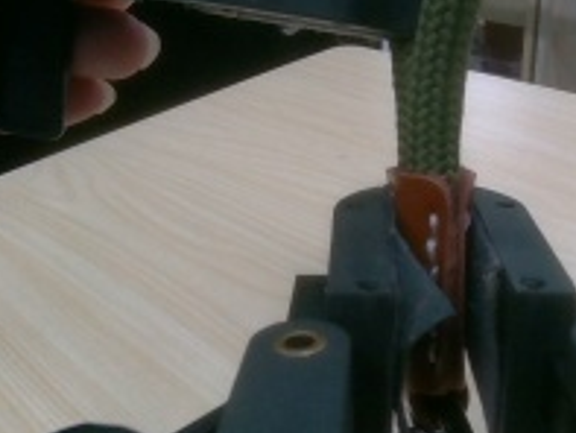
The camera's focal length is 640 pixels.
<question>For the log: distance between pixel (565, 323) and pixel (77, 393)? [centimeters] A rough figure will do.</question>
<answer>26 cm</answer>
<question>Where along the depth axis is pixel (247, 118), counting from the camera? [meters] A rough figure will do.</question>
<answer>0.53 m</answer>
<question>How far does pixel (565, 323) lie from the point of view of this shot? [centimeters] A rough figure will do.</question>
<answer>7 cm</answer>
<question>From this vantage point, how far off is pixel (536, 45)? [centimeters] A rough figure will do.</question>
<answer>171 cm</answer>
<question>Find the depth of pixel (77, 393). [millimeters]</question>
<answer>294 mm</answer>
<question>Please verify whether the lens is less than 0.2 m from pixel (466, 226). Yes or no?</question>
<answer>Yes</answer>
